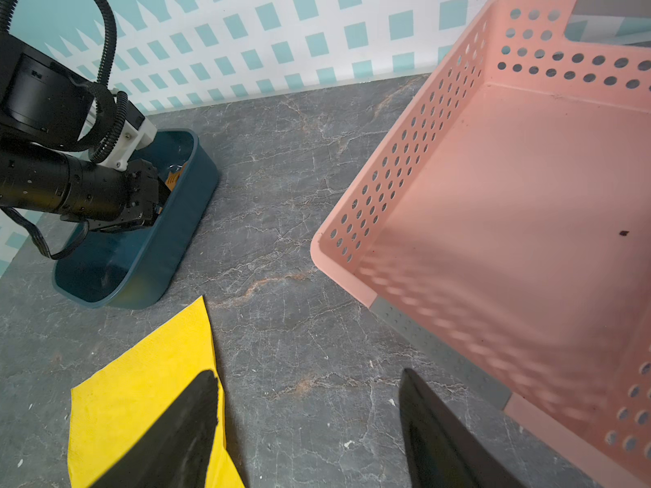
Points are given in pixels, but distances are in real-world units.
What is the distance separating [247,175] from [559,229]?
352 mm

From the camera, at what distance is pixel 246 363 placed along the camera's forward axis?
279mm

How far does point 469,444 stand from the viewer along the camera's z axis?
0.222 ft

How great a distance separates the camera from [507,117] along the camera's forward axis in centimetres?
29.2

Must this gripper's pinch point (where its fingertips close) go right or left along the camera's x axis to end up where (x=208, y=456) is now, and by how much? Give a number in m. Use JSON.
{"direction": "left", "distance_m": 0.030}

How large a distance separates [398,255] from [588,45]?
0.23 m

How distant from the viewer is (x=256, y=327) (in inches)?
11.46

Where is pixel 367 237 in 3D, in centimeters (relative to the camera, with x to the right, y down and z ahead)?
(4.0, -0.7, 27.2)

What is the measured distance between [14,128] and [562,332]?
43.7 centimetres

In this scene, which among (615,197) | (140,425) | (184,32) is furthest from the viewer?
(184,32)

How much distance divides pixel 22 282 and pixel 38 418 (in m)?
0.27

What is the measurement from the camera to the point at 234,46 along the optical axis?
1.407 ft

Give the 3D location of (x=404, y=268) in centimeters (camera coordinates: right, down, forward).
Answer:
(7.3, 2.1, 26.3)

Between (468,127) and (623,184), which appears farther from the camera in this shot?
(468,127)

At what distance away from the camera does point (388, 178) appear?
0.25 meters

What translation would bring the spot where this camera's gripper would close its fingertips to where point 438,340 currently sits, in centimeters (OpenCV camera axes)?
(7.0, 0.4, 6.4)

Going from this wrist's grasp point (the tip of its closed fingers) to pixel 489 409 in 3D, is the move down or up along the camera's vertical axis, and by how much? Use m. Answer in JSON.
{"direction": "down", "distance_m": 0.064}

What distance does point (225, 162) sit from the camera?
41.5cm

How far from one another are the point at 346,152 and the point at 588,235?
0.780 feet

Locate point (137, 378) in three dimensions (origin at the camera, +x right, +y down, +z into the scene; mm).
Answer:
(-218, 146, 308)

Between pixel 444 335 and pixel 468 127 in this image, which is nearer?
pixel 444 335

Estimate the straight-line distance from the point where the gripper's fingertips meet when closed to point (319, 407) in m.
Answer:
0.17

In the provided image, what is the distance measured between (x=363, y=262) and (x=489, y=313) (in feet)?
0.36

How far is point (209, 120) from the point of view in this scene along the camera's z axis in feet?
1.56

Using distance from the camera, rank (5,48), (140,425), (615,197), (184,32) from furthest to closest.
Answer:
(184,32) > (140,425) > (615,197) > (5,48)

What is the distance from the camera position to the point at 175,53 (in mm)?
465
